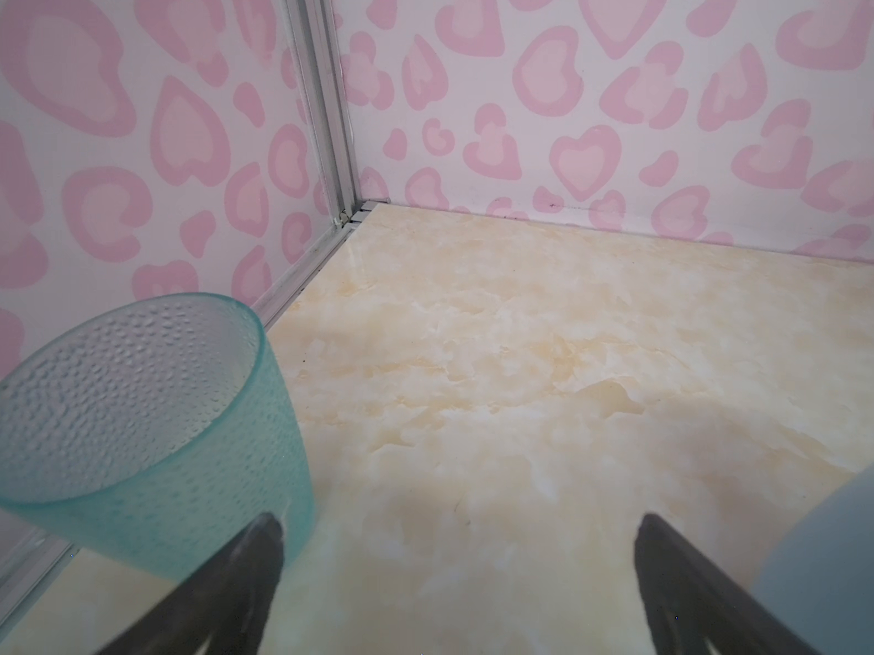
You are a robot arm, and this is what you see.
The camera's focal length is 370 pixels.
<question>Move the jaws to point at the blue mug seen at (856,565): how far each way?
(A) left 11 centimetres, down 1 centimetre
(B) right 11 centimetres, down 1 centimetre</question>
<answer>B</answer>
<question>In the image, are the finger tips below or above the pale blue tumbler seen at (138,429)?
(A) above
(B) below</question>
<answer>B</answer>
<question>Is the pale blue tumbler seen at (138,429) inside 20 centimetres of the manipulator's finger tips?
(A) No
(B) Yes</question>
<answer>B</answer>
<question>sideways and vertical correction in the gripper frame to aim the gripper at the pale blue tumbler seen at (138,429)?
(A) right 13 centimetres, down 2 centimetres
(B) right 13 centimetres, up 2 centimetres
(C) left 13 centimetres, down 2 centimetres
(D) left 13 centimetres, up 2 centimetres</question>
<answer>C</answer>
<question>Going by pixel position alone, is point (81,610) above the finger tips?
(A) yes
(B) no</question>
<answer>B</answer>
